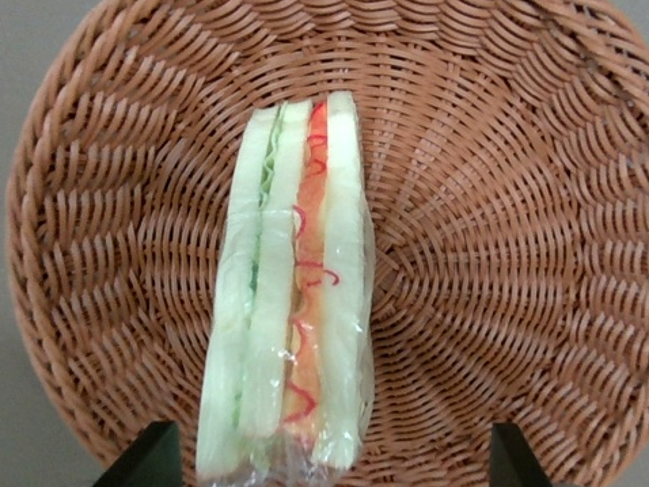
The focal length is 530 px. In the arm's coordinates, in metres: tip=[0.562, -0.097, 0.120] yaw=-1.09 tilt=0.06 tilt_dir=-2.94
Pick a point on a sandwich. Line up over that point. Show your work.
Sandwich: pixel (291, 296)
Spot straight below the gripper: (339, 430)
Gap right in the picture ~ -0.016 m
Gap up in the picture ~ 0.038 m
Picture right, in the arm's axes = (cos(yaw), sin(yaw)) = (cos(-1.09), sin(-1.09)) = (0.462, -0.887)
Picture up, in the arm's axes = (-sin(yaw), cos(yaw)) = (0.887, 0.462)
Move = gap right * picture right + gap up * picture up = -0.016 * (0.462, -0.887) + 0.038 * (0.887, 0.462) = (0.026, 0.032) m
Goal = tip + move = (0.562, -0.097) + (0.026, 0.032) = (0.588, -0.065) m
Distance to move = sqrt(0.026**2 + 0.032**2) = 0.041 m
Already lined up (within 0.02 m)? 0.041 >= 0.02, so no
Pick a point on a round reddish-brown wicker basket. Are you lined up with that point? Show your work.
Round reddish-brown wicker basket: pixel (526, 240)
Spot straight below the gripper: (339, 430)
Gap right in the picture ~ 0.083 m
Gap up in the picture ~ 0.040 m
Picture right, in the arm's axes = (cos(yaw), sin(yaw)) = (cos(-1.09), sin(-1.09)) = (0.462, -0.887)
Picture up, in the arm's axes = (-sin(yaw), cos(yaw)) = (0.887, 0.462)
Move = gap right * picture right + gap up * picture up = 0.083 * (0.462, -0.887) + 0.040 * (0.887, 0.462) = (0.074, -0.055) m
Goal = tip + move = (0.562, -0.097) + (0.074, -0.055) = (0.636, -0.152) m
Distance to move = sqrt(0.074**2 + (-0.055)**2) = 0.092 m
Lined up (within 0.02 m)? 0.092 >= 0.02, so no
